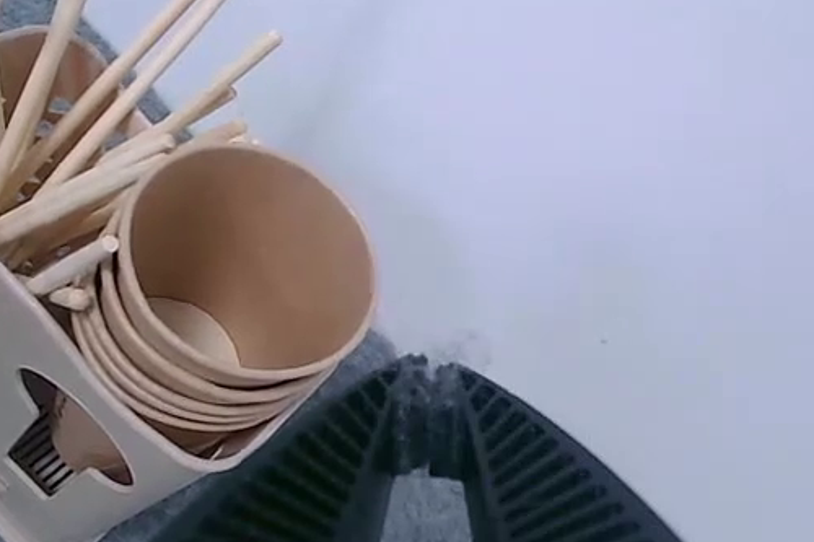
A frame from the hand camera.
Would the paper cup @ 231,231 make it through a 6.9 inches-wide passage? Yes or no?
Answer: Yes
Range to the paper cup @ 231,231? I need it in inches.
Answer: Roughly 9.9 inches
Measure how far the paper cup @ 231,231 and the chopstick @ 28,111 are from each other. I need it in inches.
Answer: Roughly 2.9 inches
